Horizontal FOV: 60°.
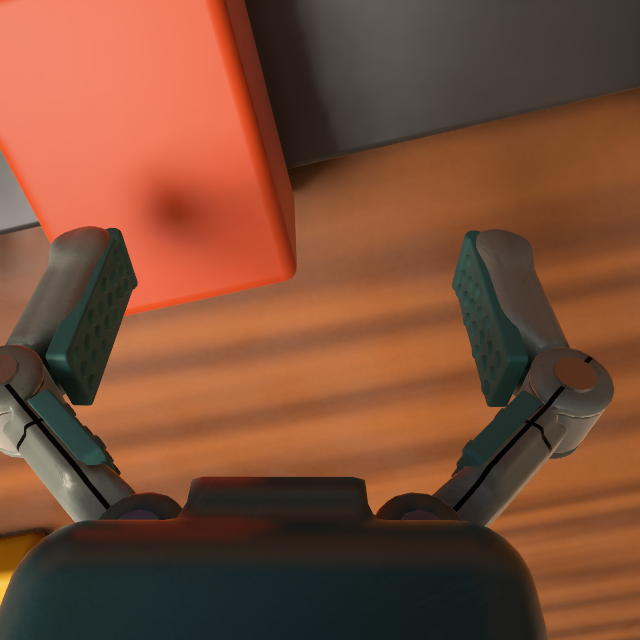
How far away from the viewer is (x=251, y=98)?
126 mm

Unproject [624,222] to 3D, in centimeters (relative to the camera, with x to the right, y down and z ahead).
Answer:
(12.0, -3.8, 21.7)

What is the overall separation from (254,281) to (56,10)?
7.3cm

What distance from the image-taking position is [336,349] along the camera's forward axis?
0.24 metres

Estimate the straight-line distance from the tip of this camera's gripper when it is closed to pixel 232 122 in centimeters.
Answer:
3.4

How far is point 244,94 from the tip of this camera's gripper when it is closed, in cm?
3.8

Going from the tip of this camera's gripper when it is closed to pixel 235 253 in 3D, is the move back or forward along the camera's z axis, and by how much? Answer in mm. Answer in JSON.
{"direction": "forward", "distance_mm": 24}

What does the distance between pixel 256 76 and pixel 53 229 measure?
6.6 cm

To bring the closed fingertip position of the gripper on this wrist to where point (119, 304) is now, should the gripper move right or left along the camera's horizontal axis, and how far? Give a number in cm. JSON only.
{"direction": "left", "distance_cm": 3.6}

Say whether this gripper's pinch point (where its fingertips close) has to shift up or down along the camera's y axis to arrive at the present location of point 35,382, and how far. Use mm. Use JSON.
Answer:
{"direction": "down", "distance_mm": 24}

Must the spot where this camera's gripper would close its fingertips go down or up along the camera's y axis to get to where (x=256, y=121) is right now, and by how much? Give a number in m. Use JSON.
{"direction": "up", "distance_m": 0.032}

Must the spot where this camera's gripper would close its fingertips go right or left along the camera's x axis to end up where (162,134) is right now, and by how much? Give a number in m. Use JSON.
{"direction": "left", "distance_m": 0.030}

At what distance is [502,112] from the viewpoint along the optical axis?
0.18m

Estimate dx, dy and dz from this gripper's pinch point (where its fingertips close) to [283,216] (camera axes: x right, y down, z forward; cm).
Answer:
(-0.4, -1.2, 2.3)

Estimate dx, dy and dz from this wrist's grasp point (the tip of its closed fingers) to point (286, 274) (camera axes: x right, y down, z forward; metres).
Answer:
(-0.004, 0.002, 0.028)

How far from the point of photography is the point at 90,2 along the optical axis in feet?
0.36

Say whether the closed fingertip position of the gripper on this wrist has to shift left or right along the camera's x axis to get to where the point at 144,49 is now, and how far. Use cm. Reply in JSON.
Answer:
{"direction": "left", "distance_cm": 3.2}

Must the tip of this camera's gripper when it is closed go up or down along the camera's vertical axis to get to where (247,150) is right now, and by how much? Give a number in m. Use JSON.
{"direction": "up", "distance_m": 0.025}

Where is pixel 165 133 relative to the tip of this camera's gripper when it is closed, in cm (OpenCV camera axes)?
(-3.0, -2.8, 0.7)

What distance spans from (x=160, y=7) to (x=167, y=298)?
69 millimetres
